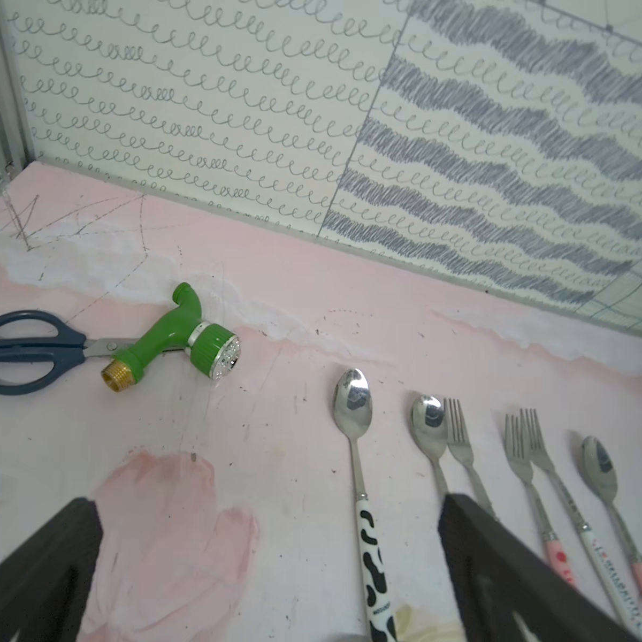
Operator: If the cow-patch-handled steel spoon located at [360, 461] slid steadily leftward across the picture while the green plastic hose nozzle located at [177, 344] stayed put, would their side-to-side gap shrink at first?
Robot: yes
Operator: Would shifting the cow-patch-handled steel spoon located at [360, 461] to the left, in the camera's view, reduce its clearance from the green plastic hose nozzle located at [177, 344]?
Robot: yes
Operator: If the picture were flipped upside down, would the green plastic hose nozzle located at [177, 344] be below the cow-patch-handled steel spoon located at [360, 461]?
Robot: yes
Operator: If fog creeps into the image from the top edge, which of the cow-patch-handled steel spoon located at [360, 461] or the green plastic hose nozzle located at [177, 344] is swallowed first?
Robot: the green plastic hose nozzle
